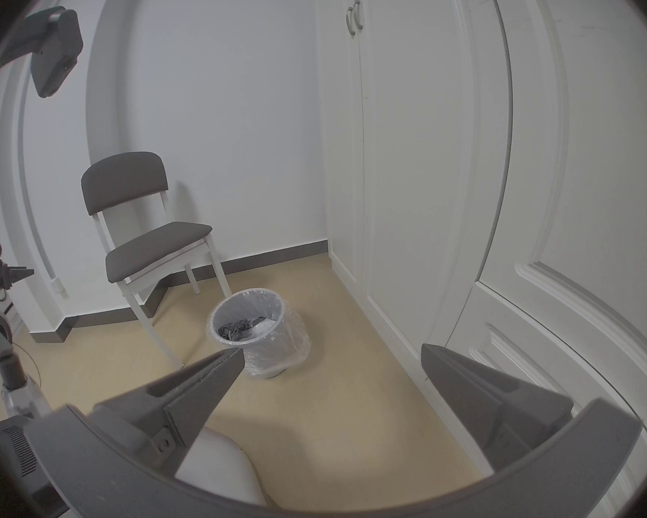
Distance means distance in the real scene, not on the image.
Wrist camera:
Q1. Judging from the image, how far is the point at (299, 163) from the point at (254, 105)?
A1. About 39.7 cm.

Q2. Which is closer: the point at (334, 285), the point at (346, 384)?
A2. The nearer one is the point at (346, 384).

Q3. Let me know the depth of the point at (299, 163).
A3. I'd say 100.2 cm.

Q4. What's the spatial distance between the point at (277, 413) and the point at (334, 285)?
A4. About 65.6 cm.

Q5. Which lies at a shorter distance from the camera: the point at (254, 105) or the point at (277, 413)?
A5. The point at (277, 413) is in front.

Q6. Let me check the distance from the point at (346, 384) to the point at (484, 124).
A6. Approximately 71.5 cm.

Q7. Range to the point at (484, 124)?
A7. Looks like 17.9 cm.

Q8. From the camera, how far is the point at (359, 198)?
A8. The depth is 59.7 cm.

